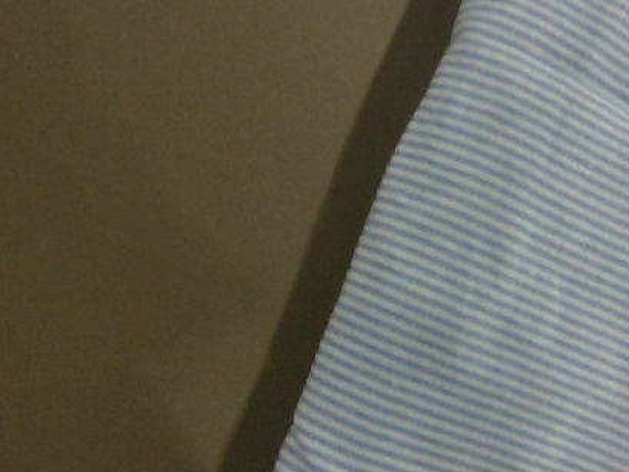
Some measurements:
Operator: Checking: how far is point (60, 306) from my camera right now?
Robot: The camera is 144 millimetres from point (60, 306).
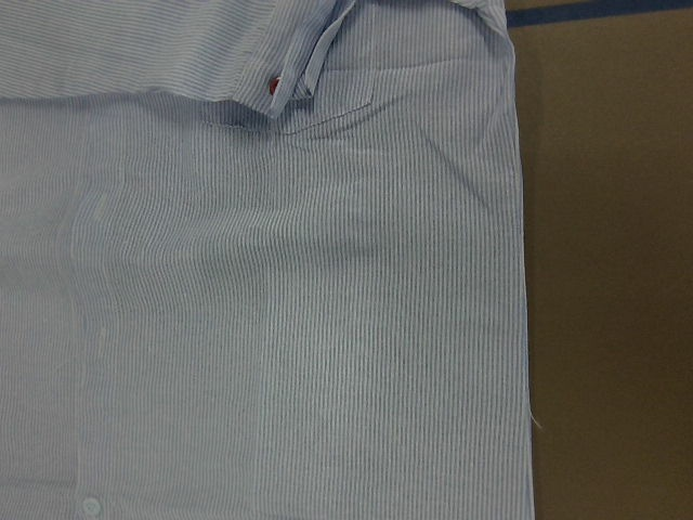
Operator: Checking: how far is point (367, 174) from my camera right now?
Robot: The camera is 294 millimetres from point (367, 174).
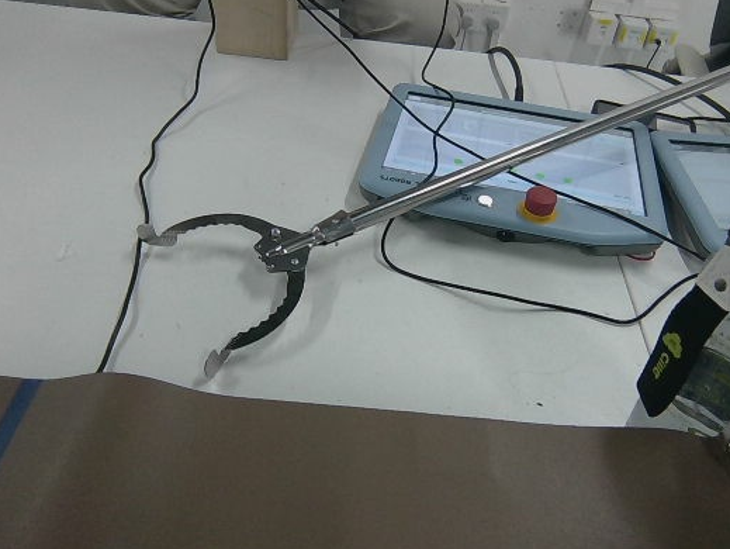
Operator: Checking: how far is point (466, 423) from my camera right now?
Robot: The camera is 349 millimetres from point (466, 423).
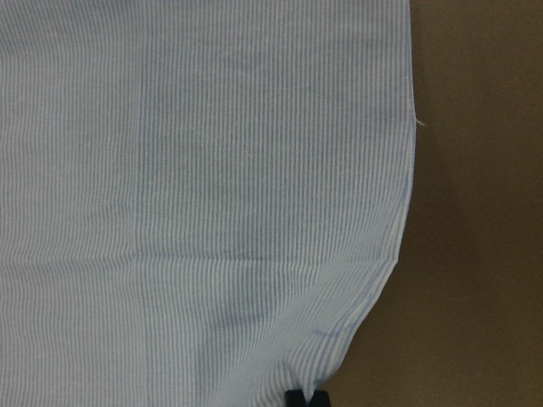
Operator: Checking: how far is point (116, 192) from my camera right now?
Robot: The camera is 232 millimetres from point (116, 192).
